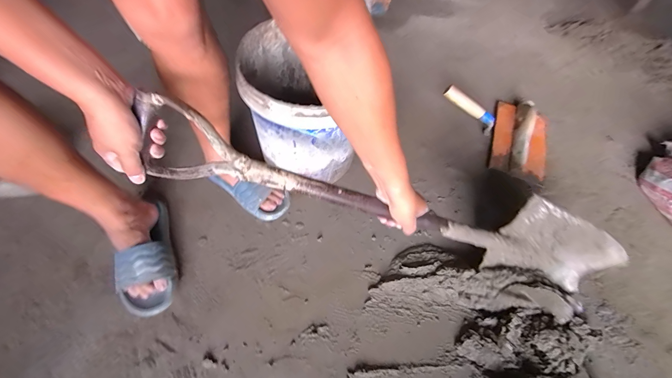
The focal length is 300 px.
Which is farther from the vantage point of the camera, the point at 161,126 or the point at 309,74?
the point at 161,126

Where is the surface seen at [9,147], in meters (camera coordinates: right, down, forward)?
(-0.462, -0.058, 0.425)

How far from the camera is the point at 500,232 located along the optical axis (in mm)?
635

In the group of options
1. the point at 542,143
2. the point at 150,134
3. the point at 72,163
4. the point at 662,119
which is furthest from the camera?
the point at 662,119

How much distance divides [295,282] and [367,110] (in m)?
0.455

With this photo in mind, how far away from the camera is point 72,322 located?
60.5 cm

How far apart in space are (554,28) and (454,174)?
108.4 cm

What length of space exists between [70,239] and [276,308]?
19.46 inches

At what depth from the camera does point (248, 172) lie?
1.505ft

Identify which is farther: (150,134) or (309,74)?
(150,134)

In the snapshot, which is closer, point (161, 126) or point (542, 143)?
point (161, 126)

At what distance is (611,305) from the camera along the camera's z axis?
2.273ft

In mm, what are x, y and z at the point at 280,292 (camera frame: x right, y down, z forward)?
(-123, 229, 663)

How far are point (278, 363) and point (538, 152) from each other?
92.3 cm

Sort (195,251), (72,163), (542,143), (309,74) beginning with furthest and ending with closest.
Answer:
1. (542,143)
2. (195,251)
3. (72,163)
4. (309,74)

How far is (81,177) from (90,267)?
0.244 meters

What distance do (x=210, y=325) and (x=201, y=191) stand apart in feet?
1.049

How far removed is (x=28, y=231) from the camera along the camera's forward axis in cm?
70.6

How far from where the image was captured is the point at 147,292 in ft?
2.022

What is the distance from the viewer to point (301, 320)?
635mm

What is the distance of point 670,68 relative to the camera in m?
1.231

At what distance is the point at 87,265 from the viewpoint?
653mm

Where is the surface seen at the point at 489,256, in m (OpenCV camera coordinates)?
(0.349, 0.155, 0.681)
